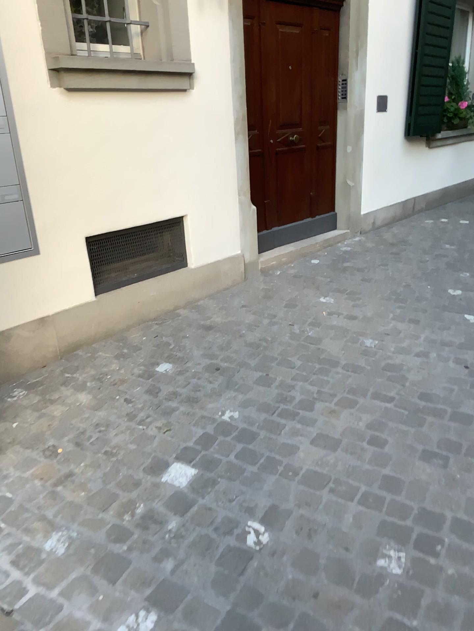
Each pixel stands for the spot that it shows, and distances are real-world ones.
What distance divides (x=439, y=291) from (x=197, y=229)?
175 centimetres

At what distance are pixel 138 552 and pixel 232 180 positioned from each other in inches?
108

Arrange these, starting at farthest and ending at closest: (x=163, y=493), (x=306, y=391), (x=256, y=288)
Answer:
1. (x=256, y=288)
2. (x=306, y=391)
3. (x=163, y=493)

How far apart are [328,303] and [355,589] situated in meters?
2.23

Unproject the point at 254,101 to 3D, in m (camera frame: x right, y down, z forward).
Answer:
(0.14, -1.60, 4.03)

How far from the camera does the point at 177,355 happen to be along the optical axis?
9.51 feet

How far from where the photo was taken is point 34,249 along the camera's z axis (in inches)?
105

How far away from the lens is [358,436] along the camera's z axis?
2.14 m

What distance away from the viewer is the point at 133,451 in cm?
211

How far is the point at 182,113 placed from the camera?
3.29 metres

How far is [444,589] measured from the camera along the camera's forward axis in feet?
4.83

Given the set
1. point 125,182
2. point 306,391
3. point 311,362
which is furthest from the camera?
point 125,182

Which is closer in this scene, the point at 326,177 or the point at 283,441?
the point at 283,441

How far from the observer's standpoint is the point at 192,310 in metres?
3.49

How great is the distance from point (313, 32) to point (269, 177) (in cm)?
129

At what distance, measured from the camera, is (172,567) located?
5.18ft

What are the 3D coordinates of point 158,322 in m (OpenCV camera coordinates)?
(-0.50, 0.09, 3.33)

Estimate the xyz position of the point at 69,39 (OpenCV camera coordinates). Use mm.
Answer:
(-850, -1373, 2658)

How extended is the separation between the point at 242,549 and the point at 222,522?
0.43 feet

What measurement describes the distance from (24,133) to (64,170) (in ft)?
0.90

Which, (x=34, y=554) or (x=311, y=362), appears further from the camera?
(x=311, y=362)

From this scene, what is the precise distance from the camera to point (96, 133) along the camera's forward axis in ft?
9.32
